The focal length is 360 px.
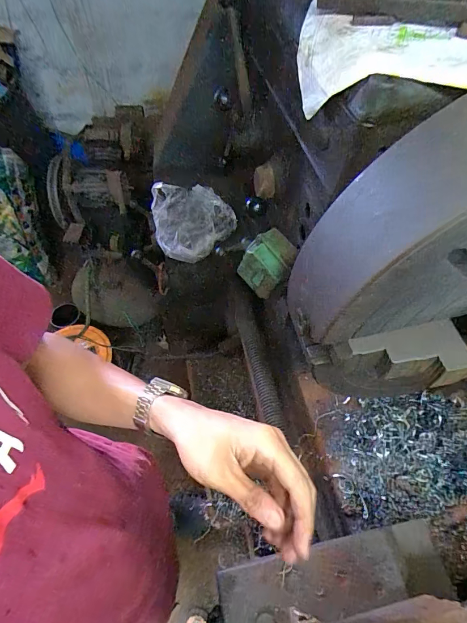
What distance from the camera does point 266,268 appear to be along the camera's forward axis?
59.2cm

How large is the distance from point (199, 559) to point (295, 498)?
1130 mm

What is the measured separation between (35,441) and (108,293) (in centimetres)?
99.5

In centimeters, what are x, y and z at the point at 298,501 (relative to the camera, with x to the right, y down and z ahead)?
(4.8, 13.8, 26.5)

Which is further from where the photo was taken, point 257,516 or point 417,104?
point 417,104

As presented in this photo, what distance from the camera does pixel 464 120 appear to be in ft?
0.970

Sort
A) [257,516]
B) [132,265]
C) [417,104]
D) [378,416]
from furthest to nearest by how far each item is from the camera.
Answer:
[132,265] > [378,416] > [417,104] > [257,516]

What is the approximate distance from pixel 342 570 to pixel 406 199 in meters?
0.454

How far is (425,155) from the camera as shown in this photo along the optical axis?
12.05 inches

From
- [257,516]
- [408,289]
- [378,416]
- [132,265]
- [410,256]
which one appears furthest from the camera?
[132,265]

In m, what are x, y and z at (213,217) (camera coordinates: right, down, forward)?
(-0.048, -0.230, 0.891)

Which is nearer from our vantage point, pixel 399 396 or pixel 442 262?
pixel 442 262

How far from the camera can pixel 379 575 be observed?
0.463 m

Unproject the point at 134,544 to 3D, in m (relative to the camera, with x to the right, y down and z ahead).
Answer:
(-0.110, 0.260, 0.405)

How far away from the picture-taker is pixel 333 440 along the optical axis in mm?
699

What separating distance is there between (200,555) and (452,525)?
2.853 ft

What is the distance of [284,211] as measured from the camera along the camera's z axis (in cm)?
78.9

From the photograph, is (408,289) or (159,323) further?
(159,323)

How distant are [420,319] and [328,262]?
0.400 ft

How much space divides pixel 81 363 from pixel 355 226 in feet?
1.026

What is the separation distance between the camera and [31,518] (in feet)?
0.962

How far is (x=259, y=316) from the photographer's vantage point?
2.899 ft

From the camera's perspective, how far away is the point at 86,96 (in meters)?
1.491
